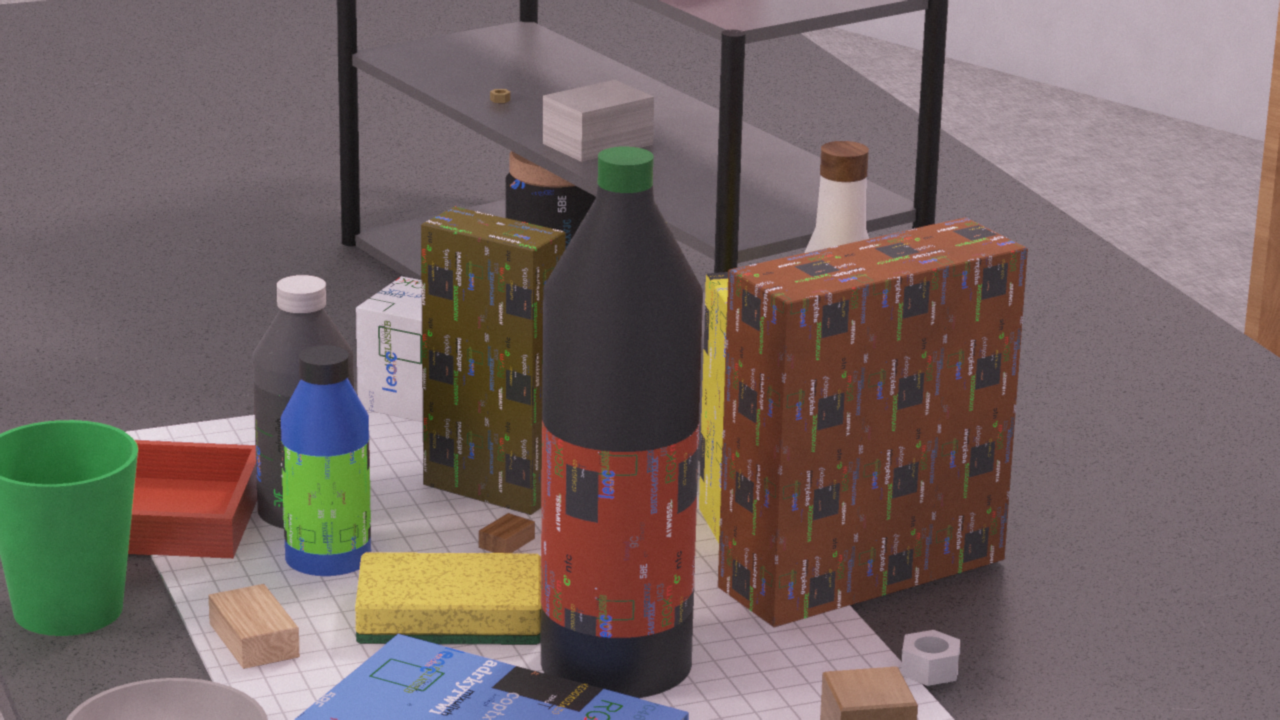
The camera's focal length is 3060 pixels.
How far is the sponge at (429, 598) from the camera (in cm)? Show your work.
Real span ≈ 10.7 cm
Edge pixels: (356, 598), (540, 599)
Span in the image = √((540 − 356)² + (599 − 598)²) = 184 px
Depth = focal length × real span / span in the image = 3060 × 10.7 / 184 = 177.9 cm
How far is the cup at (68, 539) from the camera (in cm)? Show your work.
Real span ≈ 12.9 cm
Edge pixels: (68, 420), (68, 635)
Span in the image = 635 − 420 = 215 px
Depth = focal length × real span / span in the image = 3060 × 12.9 / 215 = 183.6 cm
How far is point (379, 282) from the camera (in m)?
2.315
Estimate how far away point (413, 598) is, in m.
1.788
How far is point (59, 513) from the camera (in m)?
1.753
